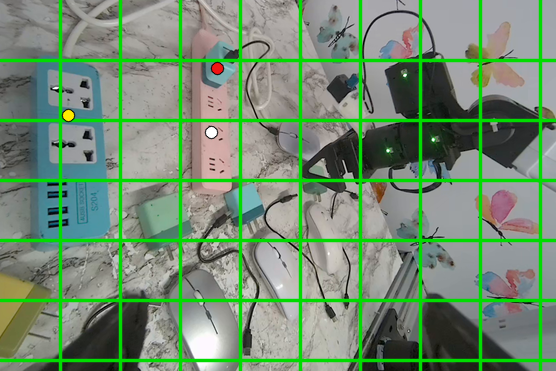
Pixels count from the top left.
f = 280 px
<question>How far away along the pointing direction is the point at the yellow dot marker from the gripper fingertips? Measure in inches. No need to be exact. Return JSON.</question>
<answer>{"value_in": 7}</answer>
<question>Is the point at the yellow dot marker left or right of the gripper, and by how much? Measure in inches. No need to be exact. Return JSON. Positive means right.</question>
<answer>{"right_in": -7}</answer>
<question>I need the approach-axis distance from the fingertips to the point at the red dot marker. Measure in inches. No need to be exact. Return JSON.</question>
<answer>{"value_in": 12}</answer>
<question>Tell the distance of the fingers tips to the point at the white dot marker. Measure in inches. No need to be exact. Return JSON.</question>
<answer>{"value_in": 11}</answer>
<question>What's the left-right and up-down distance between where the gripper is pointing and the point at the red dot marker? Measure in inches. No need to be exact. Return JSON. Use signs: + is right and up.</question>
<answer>{"right_in": -3, "up_in": 0}</answer>
